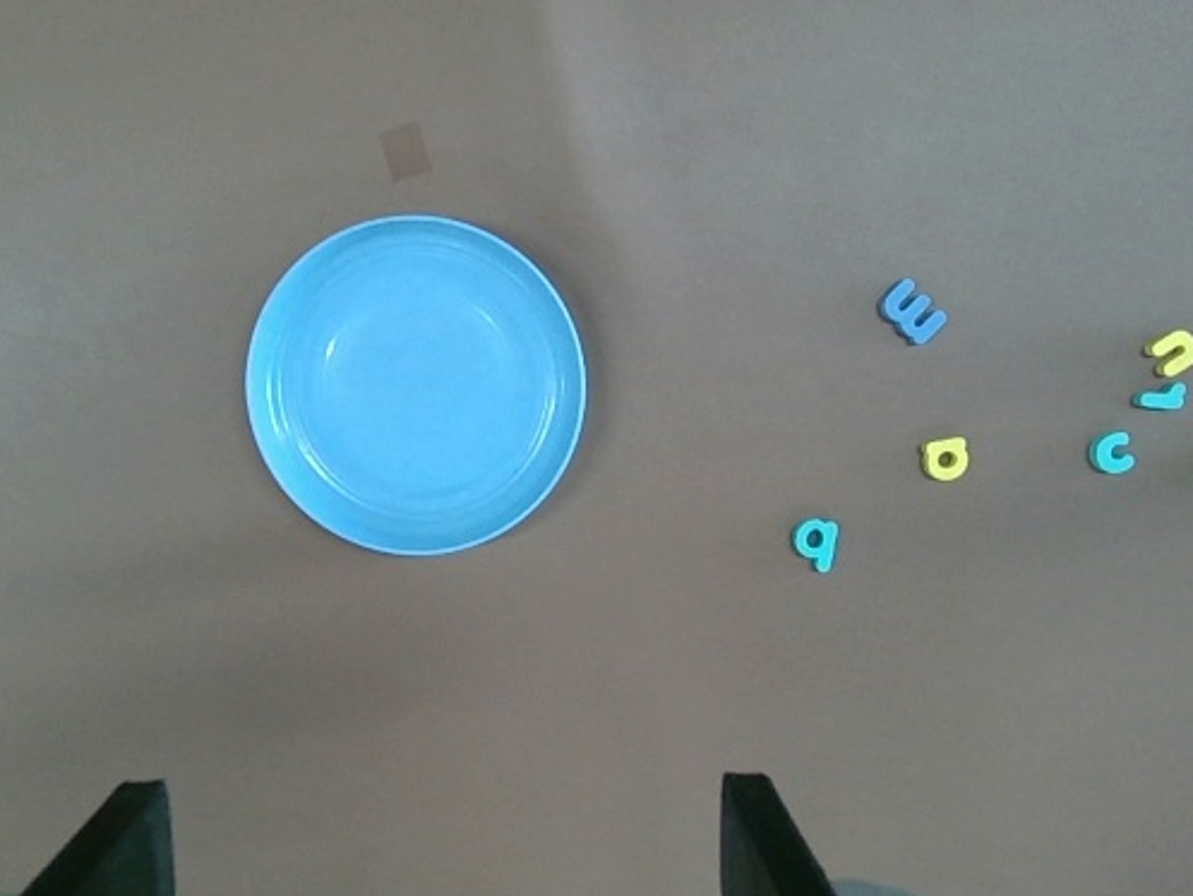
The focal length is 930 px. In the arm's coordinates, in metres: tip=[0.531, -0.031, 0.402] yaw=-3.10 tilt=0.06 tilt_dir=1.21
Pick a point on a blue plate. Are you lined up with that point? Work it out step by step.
Blue plate: pixel (414, 366)
Spot straight below the gripper: (508, 450)
Offset right in the picture ≈ -0.056 m
Offset up in the picture ≈ 0.051 m
Picture right, in the arm's axes = (cos(yaw), sin(yaw)) = (cos(-3.10), sin(-3.10)) = (-0.999, -0.042)
Picture up, in the arm's axes = (-sin(yaw), cos(yaw)) = (0.042, -0.999)
Move = offset right × picture right + offset up × picture up = -0.056 × (-0.999, -0.042) + 0.051 × (0.042, -0.999) = (0.058, -0.049) m
Goal = tip + move = (0.531, -0.031) + (0.058, -0.049) = (0.589, -0.080) m
Distance to move = √(0.058² + (-0.049)²) = 0.076 m
Lined up (within 0.02 m)? 0.076 ≥ 0.02, so no
